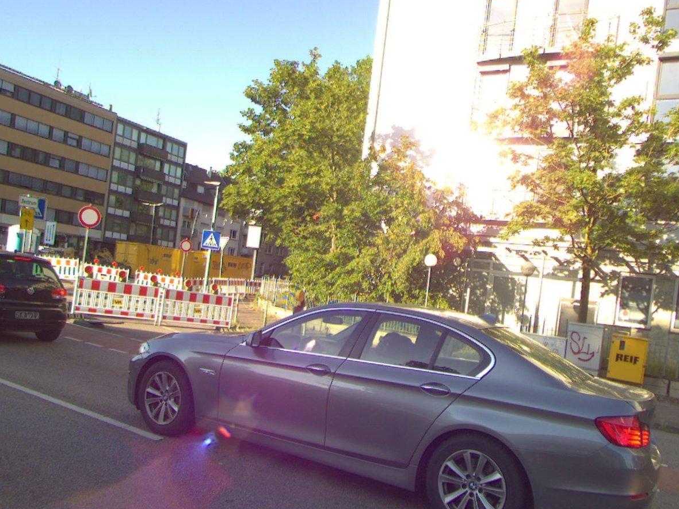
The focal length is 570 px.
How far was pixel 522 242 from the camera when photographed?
1943 cm

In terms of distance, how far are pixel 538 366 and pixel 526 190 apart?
12.7 meters

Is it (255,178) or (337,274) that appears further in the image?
(255,178)

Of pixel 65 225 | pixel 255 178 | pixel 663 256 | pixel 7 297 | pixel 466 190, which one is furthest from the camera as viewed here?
pixel 65 225

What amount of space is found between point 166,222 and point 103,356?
234 feet

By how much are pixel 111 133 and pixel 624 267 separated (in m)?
65.0

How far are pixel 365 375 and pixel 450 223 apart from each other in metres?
15.5

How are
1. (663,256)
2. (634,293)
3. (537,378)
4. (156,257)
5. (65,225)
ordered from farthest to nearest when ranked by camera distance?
1. (65,225)
2. (156,257)
3. (634,293)
4. (663,256)
5. (537,378)

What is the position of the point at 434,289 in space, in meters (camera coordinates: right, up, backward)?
(3.11, -1.10, -18.36)

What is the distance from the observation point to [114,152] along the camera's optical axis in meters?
70.4

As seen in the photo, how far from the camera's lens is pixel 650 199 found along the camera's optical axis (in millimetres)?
12680

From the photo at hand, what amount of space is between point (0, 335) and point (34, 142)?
193 feet

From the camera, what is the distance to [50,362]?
8.27m

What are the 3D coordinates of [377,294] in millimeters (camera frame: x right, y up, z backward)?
(1203, -1222, -18012)

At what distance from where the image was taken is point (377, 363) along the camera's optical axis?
4640 millimetres

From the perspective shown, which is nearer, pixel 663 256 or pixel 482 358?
pixel 482 358

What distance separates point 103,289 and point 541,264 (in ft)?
41.0

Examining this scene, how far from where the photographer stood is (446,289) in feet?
67.8

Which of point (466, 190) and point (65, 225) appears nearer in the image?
point (466, 190)

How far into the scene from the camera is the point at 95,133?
67762 mm

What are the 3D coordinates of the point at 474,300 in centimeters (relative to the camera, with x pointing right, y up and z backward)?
(484, -160, -2014)

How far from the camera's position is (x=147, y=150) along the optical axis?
241 feet

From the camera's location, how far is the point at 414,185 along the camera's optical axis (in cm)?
1772
